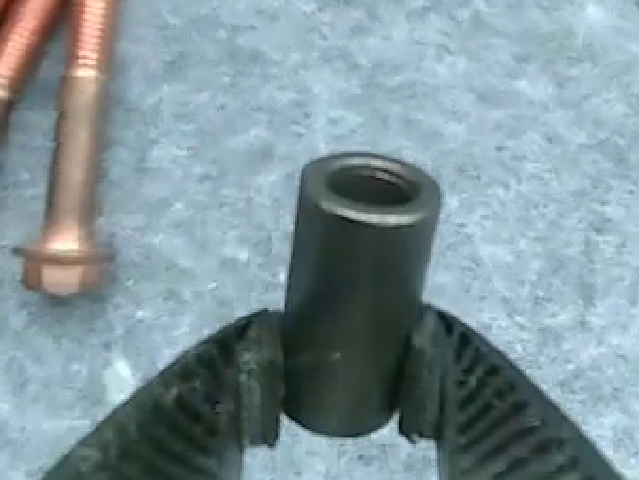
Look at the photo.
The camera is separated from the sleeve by 10.6 cm.
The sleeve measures 1.8 cm across.
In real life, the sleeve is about 4.0 cm long.
